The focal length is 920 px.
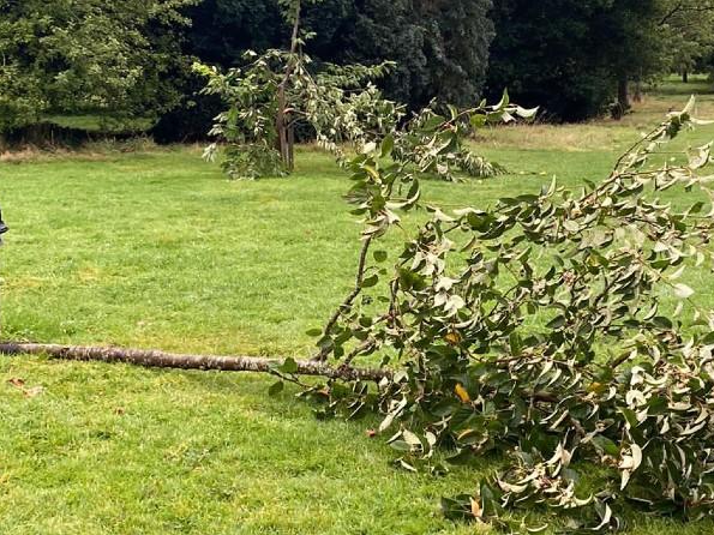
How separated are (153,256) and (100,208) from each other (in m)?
3.27

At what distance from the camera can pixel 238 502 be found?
3527 mm

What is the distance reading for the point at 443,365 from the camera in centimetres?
397

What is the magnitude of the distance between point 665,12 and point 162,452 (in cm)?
3284

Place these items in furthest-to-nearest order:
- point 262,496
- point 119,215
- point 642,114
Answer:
point 642,114 → point 119,215 → point 262,496

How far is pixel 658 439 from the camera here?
3405 millimetres

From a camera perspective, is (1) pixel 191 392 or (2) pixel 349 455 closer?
(2) pixel 349 455

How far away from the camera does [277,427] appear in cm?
426

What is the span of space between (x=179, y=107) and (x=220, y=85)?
613 cm

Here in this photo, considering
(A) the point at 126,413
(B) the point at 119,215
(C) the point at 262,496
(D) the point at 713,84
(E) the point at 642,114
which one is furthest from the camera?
(D) the point at 713,84

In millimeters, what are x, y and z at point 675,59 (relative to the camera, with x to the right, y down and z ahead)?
(12789, -8380, 36228)

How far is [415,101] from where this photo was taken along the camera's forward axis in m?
23.0

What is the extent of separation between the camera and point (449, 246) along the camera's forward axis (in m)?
3.90

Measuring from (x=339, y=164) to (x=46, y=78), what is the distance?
5.81 m

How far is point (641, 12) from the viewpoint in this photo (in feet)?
98.5

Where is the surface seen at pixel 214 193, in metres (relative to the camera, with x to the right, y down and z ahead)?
(-1.96, -1.02, 12.91)

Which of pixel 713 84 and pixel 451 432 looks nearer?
pixel 451 432

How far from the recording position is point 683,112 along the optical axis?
3843mm

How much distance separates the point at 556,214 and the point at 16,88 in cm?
1526

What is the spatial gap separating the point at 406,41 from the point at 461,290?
18107mm

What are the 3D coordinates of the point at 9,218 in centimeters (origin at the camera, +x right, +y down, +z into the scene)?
(-383, -54, 1049)

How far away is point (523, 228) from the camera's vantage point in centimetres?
388

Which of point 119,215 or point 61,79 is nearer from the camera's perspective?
point 119,215
